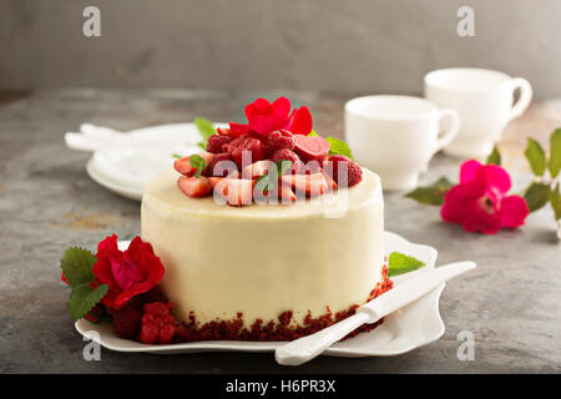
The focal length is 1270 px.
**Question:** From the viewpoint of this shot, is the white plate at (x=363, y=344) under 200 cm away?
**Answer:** Yes.

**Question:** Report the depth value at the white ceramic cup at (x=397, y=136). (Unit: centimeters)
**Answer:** 124.4 cm.

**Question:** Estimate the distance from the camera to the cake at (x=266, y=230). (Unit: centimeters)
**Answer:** 85.9 cm.

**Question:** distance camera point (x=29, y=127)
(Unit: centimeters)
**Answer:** 149.5 cm.

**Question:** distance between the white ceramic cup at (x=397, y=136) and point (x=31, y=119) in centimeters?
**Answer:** 50.9 cm.

